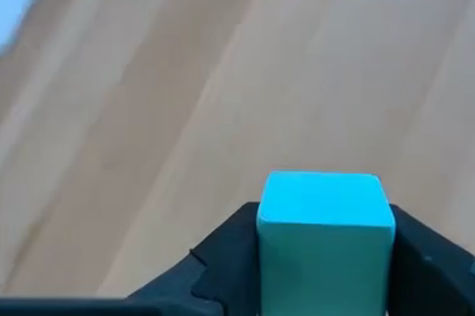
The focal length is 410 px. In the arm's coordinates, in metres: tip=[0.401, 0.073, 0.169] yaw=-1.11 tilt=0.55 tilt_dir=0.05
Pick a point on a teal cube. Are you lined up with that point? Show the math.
Teal cube: at (326, 251)
Spot straight below the gripper: (322, 223)
Offset right in the image: about -0.006 m
Offset up in the image: about -0.006 m
Image right, in the arm's axes = (cos(yaw), sin(yaw)) = (cos(-1.11), sin(-1.11)) = (0.445, -0.896)
Image up, in the arm's axes = (-sin(yaw), cos(yaw)) = (0.896, 0.445)
Move = offset right * image right + offset up * image up = -0.006 * (0.445, -0.896) + (-0.006) * (0.896, 0.445) = (-0.008, 0.003) m
Target = tip + move = (0.401, 0.073) + (-0.008, 0.003) = (0.393, 0.076) m
Length of the move = sqrt((-0.008)^2 + 0.003^2) = 0.009 m
Lined up (within 0.02 m)? 0.009 < 0.02, so yes
